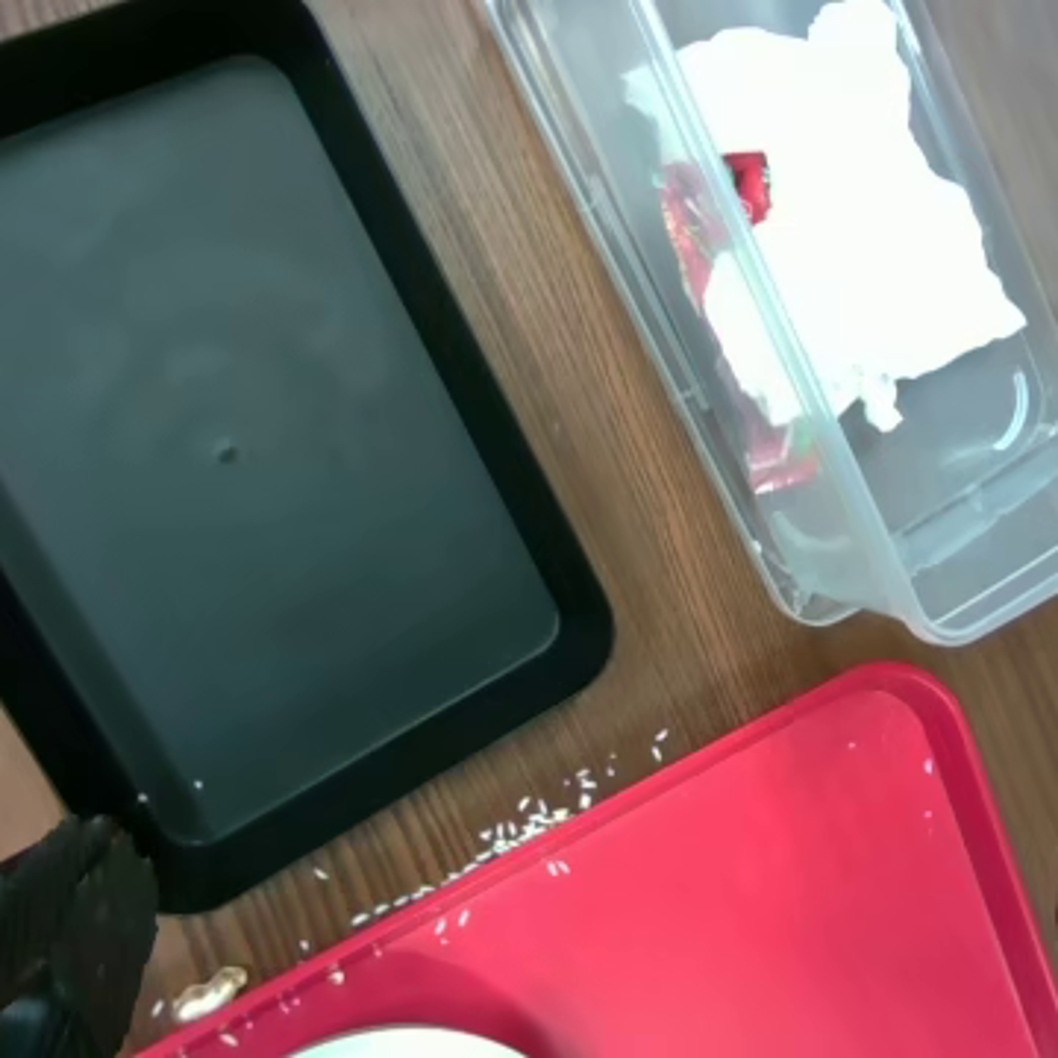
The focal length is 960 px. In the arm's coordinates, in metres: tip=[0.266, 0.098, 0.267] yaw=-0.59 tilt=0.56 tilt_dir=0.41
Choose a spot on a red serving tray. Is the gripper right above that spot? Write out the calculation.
Red serving tray: at (777, 912)
Where the gripper would land: (364, 622)
Error right in the picture ≈ 0.177 m
Error up in the picture ≈ -0.131 m
Picture right, in the arm's axes = (cos(yaw), sin(yaw)) = (cos(-0.59), sin(-0.59)) = (0.831, -0.556)
Picture up, in the arm's axes = (-sin(yaw), cos(yaw)) = (0.556, 0.831)
Move = error right × picture right + error up × picture up = 0.177 × (0.831, -0.556) + (-0.131) × (0.556, 0.831) = (0.074, -0.207) m
Goal = tip + move = (0.266, 0.098) + (0.074, -0.207) = (0.340, -0.109) m
Distance to move = √(0.074² + (-0.207)²) = 0.220 m
Lined up (within 0.02 m)? 0.220 ≥ 0.02, so no
